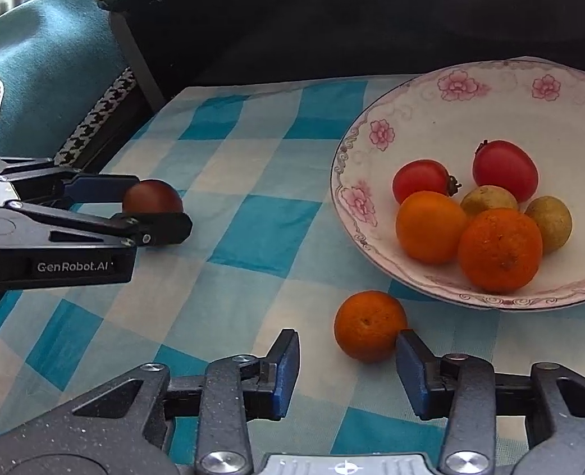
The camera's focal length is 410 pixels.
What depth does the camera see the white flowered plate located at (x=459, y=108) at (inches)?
9.2 inches.
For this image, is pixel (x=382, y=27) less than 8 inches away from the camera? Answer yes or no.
No.
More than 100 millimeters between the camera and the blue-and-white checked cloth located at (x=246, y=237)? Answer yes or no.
Yes.
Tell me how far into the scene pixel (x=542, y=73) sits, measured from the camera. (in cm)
20.7 centimeters.
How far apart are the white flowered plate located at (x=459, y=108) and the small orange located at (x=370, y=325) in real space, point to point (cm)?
15.7 centimeters.
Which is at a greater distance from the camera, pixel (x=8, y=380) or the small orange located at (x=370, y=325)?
Pixel (x=8, y=380).
